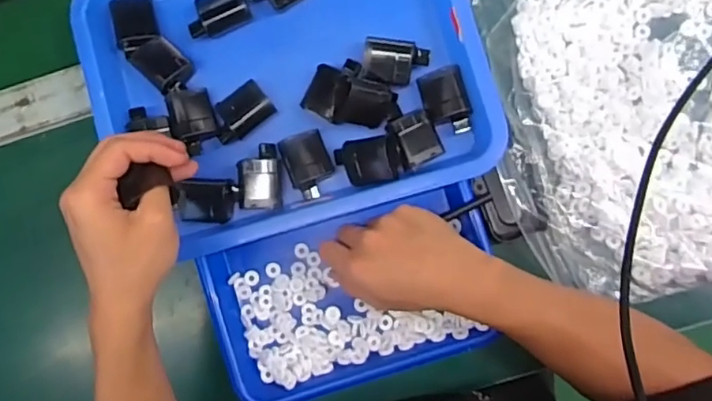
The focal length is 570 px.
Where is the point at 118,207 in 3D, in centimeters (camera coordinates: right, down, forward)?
(-15.3, 0.4, 36.9)

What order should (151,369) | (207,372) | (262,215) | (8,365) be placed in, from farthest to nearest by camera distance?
(8,365), (207,372), (262,215), (151,369)

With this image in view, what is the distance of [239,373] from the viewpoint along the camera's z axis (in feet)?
1.654

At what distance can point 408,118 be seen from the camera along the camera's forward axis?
18.59 inches

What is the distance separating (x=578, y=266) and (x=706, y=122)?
6.68 inches

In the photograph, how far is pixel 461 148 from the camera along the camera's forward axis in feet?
1.578

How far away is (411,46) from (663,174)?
0.811 ft

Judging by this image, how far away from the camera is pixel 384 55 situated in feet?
1.585

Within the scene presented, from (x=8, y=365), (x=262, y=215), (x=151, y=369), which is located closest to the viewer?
(x=151, y=369)

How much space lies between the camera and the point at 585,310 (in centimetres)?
44.2

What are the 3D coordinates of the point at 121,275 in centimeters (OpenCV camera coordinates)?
(-15.4, 4.9, 37.6)

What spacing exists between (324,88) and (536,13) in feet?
0.676

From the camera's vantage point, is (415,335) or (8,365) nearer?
(415,335)

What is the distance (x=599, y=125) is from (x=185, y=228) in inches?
14.61

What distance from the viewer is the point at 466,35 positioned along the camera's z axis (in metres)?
0.473

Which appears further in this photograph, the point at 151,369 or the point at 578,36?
the point at 578,36

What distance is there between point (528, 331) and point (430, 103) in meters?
0.212

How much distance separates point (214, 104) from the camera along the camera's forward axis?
0.506 metres

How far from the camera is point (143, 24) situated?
51.2cm

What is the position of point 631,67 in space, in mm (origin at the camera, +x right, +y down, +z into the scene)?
(244, -117, 507)

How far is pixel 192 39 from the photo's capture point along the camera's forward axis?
513 millimetres

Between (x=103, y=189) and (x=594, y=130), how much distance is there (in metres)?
0.395

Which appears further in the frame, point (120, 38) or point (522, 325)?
point (120, 38)
